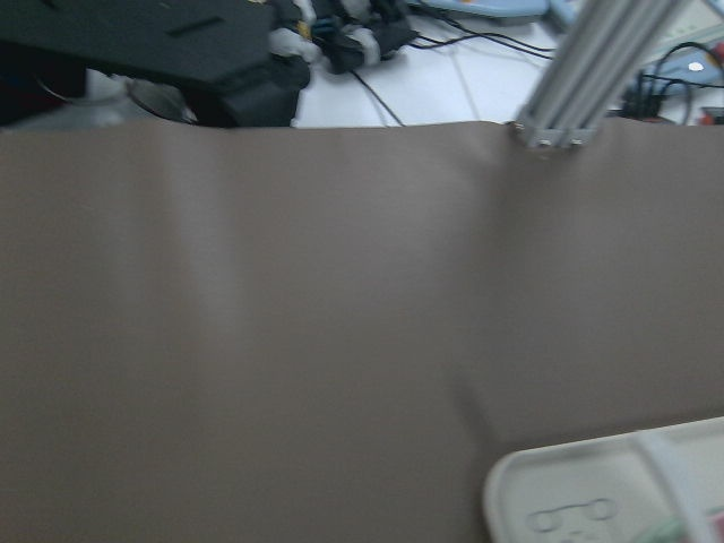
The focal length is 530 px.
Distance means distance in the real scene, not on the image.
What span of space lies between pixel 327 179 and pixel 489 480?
25.2 centimetres

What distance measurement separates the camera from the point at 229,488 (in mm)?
313

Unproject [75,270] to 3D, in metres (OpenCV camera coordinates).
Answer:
(-0.199, -0.003, 0.364)

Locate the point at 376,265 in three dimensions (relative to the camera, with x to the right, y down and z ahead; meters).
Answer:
(0.010, -0.007, 0.396)

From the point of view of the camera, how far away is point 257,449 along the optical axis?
1.067ft

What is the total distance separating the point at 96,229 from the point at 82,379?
0.112m

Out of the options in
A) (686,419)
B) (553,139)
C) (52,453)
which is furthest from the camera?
(553,139)

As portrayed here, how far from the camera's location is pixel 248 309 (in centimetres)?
36.7

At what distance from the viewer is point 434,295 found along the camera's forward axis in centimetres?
38.9

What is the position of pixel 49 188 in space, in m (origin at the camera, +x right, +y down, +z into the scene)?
(-0.234, -0.064, 0.392)

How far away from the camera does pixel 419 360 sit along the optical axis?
36.4 cm

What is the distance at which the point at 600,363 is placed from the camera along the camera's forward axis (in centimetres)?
37.9

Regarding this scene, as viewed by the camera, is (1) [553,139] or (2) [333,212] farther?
(1) [553,139]

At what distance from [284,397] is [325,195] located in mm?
164

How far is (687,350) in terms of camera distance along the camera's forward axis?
393mm

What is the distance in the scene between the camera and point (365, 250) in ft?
1.313

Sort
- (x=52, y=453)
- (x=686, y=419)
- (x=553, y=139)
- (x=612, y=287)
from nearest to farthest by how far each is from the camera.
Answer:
(x=52, y=453) → (x=686, y=419) → (x=612, y=287) → (x=553, y=139)

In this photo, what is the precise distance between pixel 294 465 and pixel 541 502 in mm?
155

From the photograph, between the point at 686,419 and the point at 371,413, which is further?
the point at 686,419

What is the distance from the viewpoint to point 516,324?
0.386 meters

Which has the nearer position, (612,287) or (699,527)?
(699,527)

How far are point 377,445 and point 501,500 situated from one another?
0.084 meters

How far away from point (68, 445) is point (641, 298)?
41.4 cm
